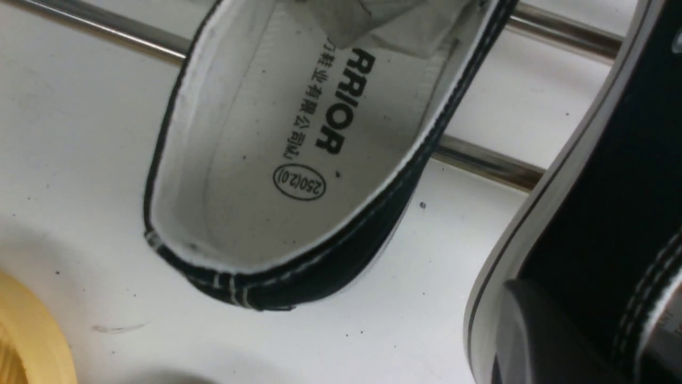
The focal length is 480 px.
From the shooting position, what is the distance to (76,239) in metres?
0.238

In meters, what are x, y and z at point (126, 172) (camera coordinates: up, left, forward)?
(0.012, 0.108, 0.244)

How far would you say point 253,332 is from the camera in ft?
0.757

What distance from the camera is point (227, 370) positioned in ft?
0.747

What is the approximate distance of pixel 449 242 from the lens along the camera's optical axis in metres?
0.238

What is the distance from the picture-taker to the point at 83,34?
0.256 metres

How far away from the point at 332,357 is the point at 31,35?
22.8cm

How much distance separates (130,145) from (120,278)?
0.219 feet

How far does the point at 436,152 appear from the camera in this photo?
9.66 inches

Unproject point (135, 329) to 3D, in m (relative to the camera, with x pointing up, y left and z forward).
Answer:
(-0.063, 0.098, 0.231)

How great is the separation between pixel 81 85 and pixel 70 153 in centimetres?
3.7

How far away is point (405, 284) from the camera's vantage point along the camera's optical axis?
9.23 inches

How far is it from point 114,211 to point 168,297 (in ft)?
0.167

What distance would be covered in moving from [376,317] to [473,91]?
12.6 centimetres

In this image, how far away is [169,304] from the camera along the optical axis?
233 mm

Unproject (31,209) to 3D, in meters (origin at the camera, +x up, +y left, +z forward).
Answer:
(-0.007, 0.153, 0.240)

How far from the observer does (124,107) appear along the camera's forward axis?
0.249 m

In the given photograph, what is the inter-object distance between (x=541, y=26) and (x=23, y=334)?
0.943ft
